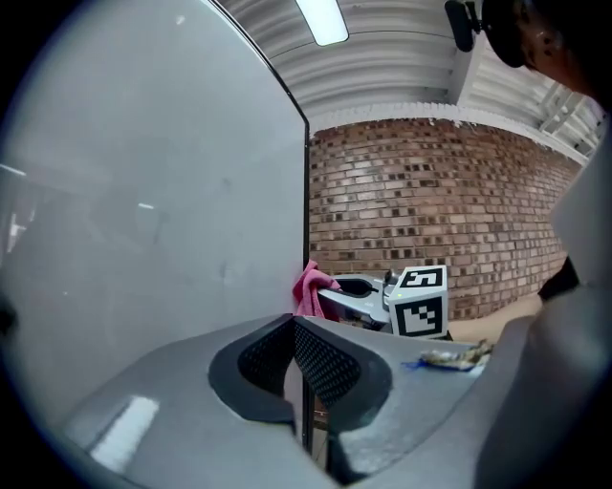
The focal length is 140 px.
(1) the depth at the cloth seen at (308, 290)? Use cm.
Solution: 21.0
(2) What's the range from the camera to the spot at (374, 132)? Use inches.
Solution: 34.2
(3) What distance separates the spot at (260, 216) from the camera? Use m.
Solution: 0.165
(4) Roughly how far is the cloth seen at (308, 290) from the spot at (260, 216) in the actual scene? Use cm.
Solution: 12.7
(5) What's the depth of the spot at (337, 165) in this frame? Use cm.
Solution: 92.9
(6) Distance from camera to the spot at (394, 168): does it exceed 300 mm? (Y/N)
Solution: Y
